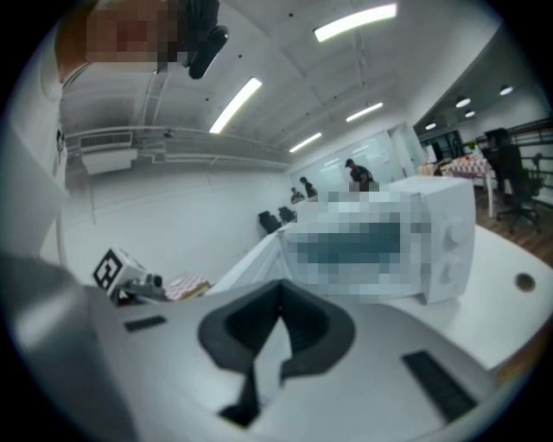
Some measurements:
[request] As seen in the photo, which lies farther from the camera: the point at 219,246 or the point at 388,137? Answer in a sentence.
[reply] The point at 388,137 is deeper.
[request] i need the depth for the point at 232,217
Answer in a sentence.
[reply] The depth is 11.1 ft.
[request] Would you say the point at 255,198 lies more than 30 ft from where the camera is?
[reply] No
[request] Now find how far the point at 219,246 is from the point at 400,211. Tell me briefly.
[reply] Somewhere around 10.8 ft.
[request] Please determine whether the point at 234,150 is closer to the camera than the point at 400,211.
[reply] No
